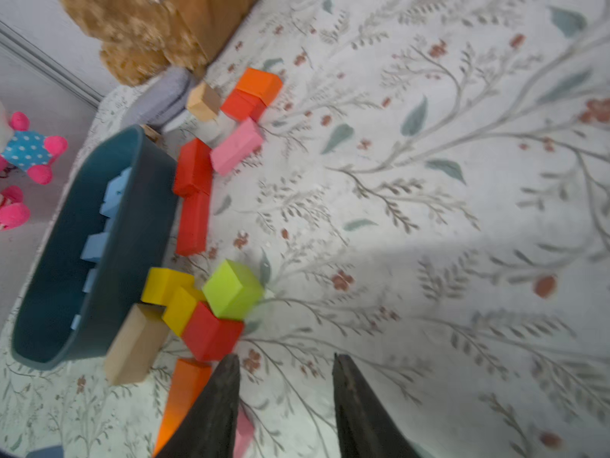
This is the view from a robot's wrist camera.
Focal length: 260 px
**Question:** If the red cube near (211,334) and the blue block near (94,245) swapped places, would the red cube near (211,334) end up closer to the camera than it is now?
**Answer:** No.

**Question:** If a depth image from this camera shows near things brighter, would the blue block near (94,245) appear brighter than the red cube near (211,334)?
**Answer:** No.

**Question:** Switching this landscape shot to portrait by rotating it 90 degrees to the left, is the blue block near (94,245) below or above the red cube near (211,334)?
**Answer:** Below.

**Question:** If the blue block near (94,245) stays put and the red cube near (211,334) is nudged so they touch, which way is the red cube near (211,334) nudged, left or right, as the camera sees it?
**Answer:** Left.

